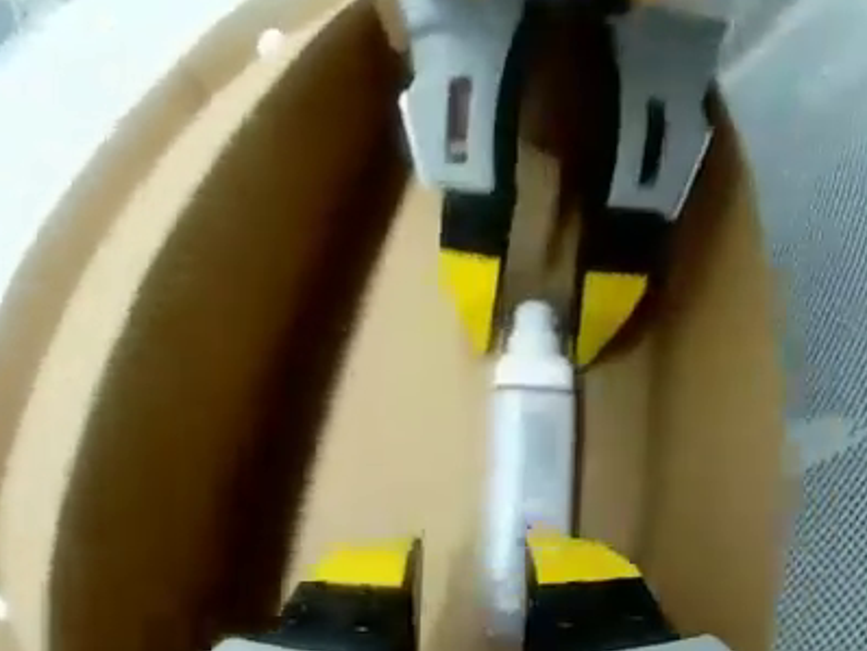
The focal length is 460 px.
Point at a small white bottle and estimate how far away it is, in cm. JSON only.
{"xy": [530, 495], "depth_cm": 13.2}
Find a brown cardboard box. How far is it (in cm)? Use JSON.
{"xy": [240, 386], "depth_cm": 14.4}
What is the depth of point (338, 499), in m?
0.155
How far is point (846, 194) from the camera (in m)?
0.185
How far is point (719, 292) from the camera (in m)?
0.124
